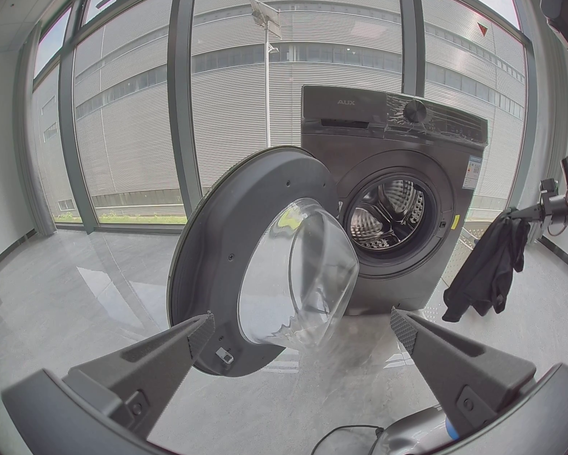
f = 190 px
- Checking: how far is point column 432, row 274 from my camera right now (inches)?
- about 23.7in
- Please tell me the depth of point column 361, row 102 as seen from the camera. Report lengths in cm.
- about 37.9cm
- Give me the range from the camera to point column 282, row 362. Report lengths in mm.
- about 596mm
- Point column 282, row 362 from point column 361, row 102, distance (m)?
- about 0.849m
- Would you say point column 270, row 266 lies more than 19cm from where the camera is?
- yes
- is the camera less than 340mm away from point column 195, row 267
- yes
